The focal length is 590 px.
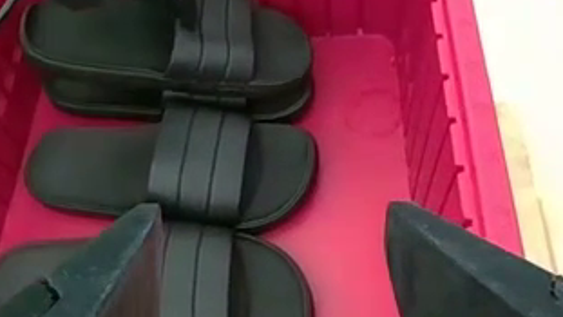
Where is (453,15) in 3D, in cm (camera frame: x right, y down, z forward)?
(10.8, -9.1, 38.1)

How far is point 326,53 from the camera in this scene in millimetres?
620

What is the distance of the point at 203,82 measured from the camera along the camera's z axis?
50.0cm

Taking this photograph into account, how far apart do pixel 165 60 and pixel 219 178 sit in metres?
0.113

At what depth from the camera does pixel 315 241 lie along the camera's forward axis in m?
0.527

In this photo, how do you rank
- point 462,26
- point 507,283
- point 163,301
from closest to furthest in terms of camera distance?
point 507,283, point 462,26, point 163,301

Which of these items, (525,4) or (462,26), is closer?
(462,26)

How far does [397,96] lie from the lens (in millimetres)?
585

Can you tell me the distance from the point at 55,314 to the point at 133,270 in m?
0.017

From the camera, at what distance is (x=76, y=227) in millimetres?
547

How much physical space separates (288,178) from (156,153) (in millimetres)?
120

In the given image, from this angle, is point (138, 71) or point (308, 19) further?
point (308, 19)

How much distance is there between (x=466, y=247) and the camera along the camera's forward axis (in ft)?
0.292

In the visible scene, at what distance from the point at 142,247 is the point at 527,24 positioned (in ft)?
1.995

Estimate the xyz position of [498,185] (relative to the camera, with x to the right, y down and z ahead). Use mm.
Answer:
(113, 14, 323)

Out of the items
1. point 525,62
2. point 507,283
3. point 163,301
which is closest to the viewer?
point 507,283

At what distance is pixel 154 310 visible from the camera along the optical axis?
9.6cm

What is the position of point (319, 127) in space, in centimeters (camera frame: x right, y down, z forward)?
(3.5, -3.1, 58.0)

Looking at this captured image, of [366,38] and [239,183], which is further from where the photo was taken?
[366,38]

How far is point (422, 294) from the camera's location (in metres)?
0.095

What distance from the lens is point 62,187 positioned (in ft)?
1.779

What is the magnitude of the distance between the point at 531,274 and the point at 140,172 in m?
0.485

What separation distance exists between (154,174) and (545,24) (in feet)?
1.366
